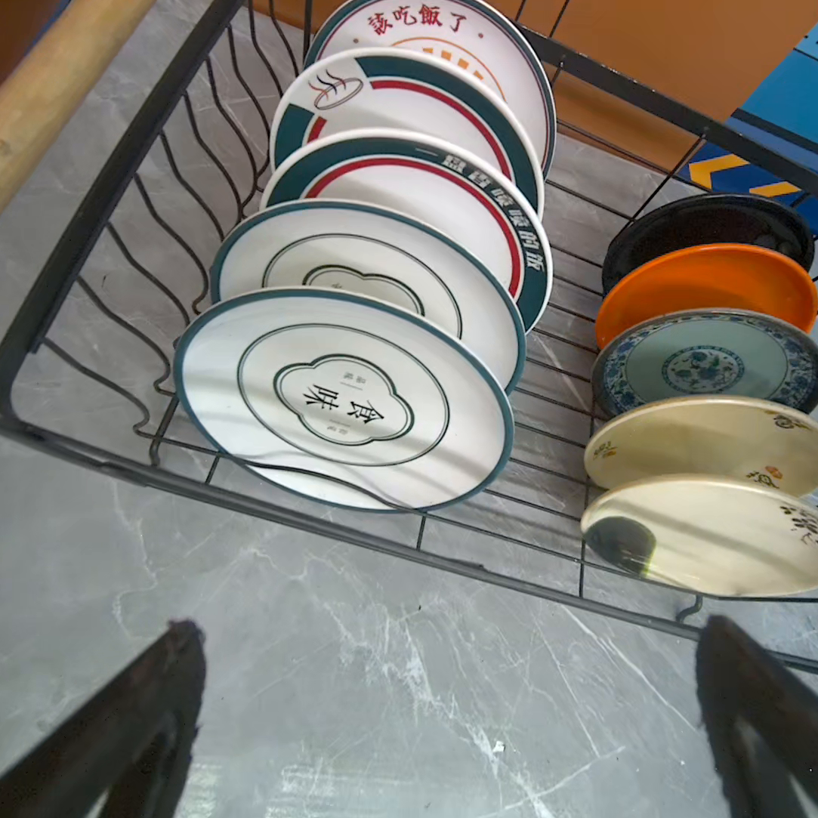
To reach the cream plate at (745, 437), the dish rack at (504, 538) would have to move horizontally in the image, toward the right.
Toward the black plate at (715, 217), the cream plate at (745, 437) must move in the image in this vertical direction: up.
The black plate at (715, 217) sits, compared with the dish rack at (504, 538), to the right in the photo.
Centring the orange plate at (745, 277) horizontally in the photo means moving it to the left.
The vertical direction in the picture that takes the cream plate at (745, 437) to the orange plate at (745, 277) is up.
